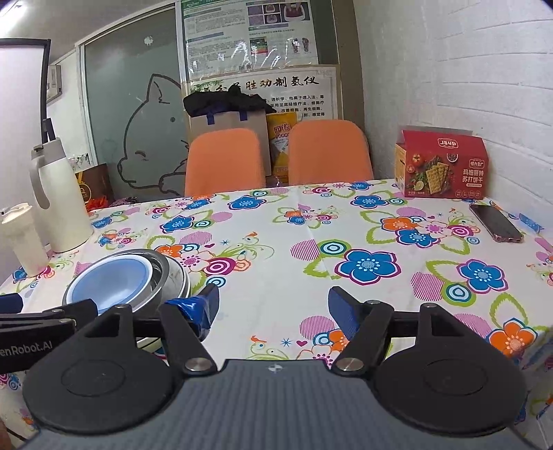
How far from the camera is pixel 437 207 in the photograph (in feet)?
1.580

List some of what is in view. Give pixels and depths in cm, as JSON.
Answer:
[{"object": "red cracker box", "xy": [444, 166], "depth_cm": 48.8}, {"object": "phone", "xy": [496, 223], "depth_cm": 36.5}]

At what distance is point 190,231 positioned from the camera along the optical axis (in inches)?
19.32

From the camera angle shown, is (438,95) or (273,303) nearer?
(273,303)

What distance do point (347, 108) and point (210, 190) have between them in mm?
953

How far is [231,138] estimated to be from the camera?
3.442ft

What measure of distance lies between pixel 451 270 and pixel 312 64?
4.606 ft

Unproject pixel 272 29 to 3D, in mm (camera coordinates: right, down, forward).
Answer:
(-26, -1144, 1188)

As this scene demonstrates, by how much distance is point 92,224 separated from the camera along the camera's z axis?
1.914ft

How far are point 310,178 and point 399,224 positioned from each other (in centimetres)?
67.8

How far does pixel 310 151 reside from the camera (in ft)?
3.504

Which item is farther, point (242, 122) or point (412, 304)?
point (242, 122)

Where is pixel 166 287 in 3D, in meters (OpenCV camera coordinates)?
(-0.112, 0.061, 0.241)

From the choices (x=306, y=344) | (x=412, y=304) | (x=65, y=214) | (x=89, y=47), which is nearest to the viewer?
(x=306, y=344)

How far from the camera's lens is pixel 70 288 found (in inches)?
8.83

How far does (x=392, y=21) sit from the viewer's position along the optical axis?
0.750 meters

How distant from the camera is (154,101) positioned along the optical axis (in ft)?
4.618

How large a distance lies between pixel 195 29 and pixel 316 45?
0.737 meters
